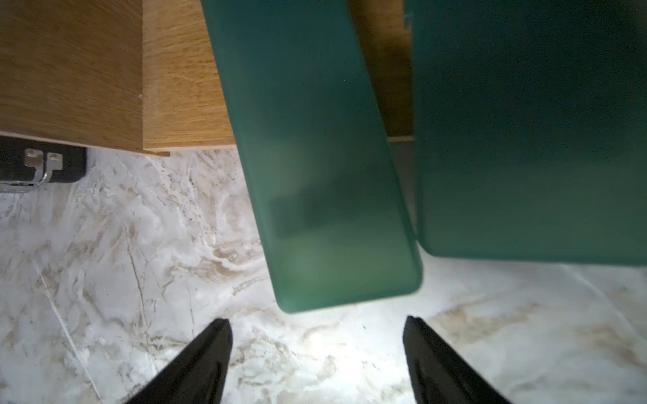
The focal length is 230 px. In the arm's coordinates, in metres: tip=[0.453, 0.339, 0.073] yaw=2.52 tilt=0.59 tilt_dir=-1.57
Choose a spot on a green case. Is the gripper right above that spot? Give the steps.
Green case: at (295, 127)
Where the gripper would land: (351, 286)
Gap right in the picture ≈ -0.012 m
Gap up in the picture ≈ 0.081 m
Picture right, in the arm's axes = (cos(yaw), sin(yaw)) = (cos(2.52), sin(2.52)) = (-0.813, 0.582)
Picture up, in the arm's axes = (-sin(yaw), cos(yaw)) = (-0.582, -0.813)
Move = gap right * picture right + gap up * picture up = -0.012 * (-0.813, 0.582) + 0.081 * (-0.582, -0.813) = (-0.037, -0.073) m
Goal = tip + move = (0.453, 0.339) + (-0.037, -0.073) = (0.416, 0.266) m
Distance to move = sqrt((-0.037)^2 + (-0.073)^2) = 0.082 m
Lined up (within 0.02 m)? 0.082 >= 0.02, so no
